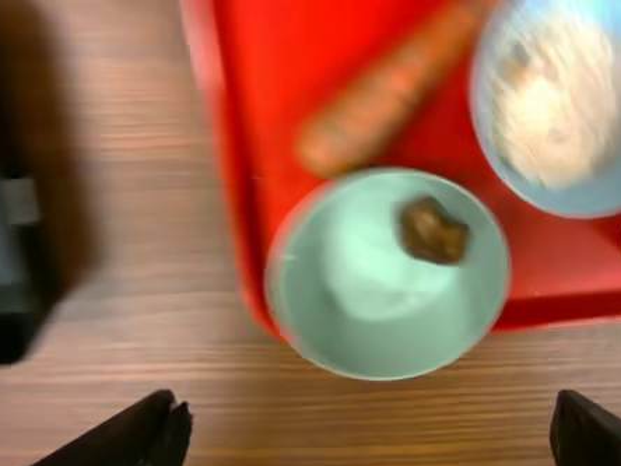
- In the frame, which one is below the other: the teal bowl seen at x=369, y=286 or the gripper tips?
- The gripper tips
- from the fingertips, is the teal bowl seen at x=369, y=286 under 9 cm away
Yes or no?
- No
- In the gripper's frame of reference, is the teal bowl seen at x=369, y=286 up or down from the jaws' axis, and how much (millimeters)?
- Down: 66 mm
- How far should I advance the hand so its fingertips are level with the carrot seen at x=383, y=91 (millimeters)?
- About 143 mm
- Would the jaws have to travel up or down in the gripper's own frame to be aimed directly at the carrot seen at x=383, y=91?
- Up
